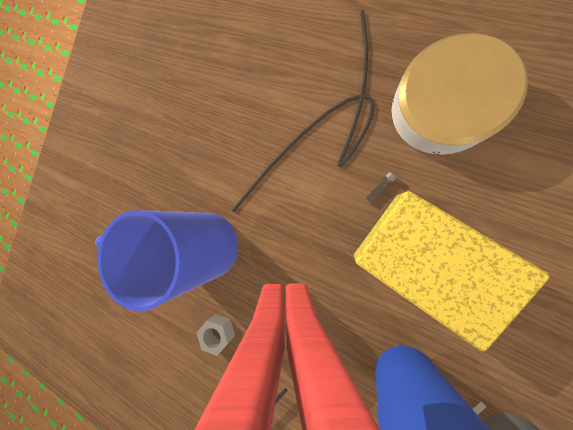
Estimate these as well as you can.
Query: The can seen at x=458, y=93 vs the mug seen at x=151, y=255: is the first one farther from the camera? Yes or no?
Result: no
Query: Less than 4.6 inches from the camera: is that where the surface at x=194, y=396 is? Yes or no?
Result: no
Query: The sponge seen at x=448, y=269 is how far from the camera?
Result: 165 millimeters
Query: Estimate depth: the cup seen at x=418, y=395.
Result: 141 millimeters
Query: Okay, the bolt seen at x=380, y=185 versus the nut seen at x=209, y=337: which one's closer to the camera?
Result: the bolt
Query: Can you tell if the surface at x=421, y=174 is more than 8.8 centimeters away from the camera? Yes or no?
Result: yes
